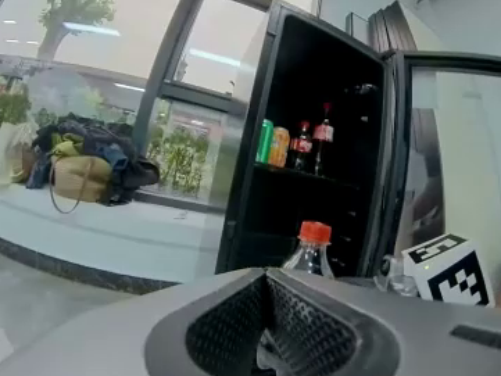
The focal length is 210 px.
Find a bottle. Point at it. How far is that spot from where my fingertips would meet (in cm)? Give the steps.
Where the fingertips would meet: pixel (277, 266), depth ≈ 11.0 cm
Bottle: pixel (300, 146), depth ≈ 56.2 cm
Ahead = object depth - fingertip depth = 56.2 - 11.0 = 45.2 cm
Right of the fingertips ≈ 9.3 cm
Down from the fingertips ≈ -11.9 cm
Total distance = sqrt(ahead^2 + right^2 + down^2) = sqrt(45.2^2 + 9.3^2 + (-11.9)^2) = 47.7 cm
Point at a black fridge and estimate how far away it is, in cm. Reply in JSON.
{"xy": [411, 156], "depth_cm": 44.6}
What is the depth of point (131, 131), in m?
1.027
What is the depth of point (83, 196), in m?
0.744
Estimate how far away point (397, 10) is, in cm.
85.3
